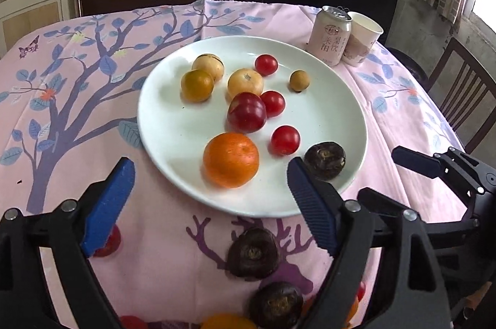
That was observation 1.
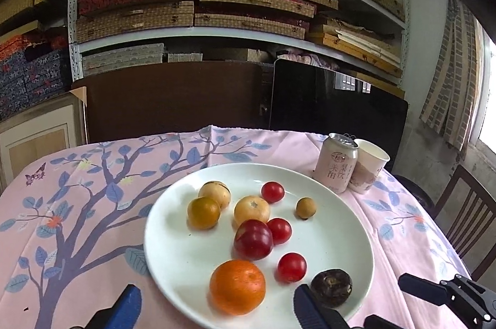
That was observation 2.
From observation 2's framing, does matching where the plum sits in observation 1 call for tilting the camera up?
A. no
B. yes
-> A.
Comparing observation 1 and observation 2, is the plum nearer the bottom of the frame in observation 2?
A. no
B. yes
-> B.
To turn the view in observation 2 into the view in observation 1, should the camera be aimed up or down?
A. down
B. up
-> A.
